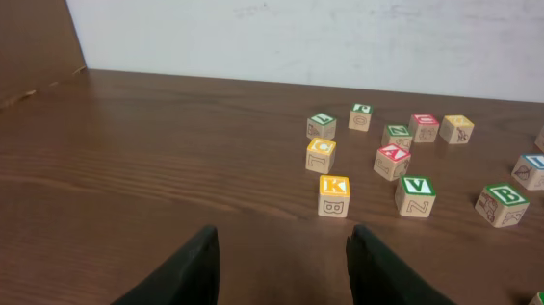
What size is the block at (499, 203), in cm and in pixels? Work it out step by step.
Actual size ≈ 4.6 cm
Edges: (483, 189), (519, 221)
Size in pixels = sqrt((519 - 483)^2 + (221 - 189)^2) = 48 px
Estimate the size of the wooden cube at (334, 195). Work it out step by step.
Actual size ≈ 4.1 cm
Edges: (333, 217), (335, 176)
Size in pixels = sqrt((335 - 333)^2 + (217 - 176)^2) = 41 px
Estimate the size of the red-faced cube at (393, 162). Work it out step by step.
Actual size ≈ 4.0 cm
Edges: (376, 154), (407, 169)
Size in pixels = sqrt((407 - 376)^2 + (169 - 154)^2) = 34 px
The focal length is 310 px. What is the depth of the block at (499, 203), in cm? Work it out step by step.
Distance = focal length * actual size / size in pixels = 310 * 4.6 / 48 = 29.7 cm
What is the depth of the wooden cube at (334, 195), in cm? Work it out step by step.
Distance = focal length * actual size / size in pixels = 310 * 4.1 / 41 = 31.0 cm
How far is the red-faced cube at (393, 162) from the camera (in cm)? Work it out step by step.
Distance = focal length * actual size / size in pixels = 310 * 4.0 / 34 = 36.5 cm
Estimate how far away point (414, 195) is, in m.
0.310
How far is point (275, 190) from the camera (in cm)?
35.7
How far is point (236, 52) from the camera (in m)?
0.609
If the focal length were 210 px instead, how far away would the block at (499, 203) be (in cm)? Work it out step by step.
Distance = focal length * actual size / size in pixels = 210 * 4.6 / 48 = 20.1 cm
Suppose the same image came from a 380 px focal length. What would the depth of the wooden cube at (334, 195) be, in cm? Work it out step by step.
Distance = focal length * actual size / size in pixels = 380 * 4.1 / 41 = 38.0 cm
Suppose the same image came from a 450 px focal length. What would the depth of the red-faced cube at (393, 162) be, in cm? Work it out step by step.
Distance = focal length * actual size / size in pixels = 450 * 4.0 / 34 = 52.9 cm
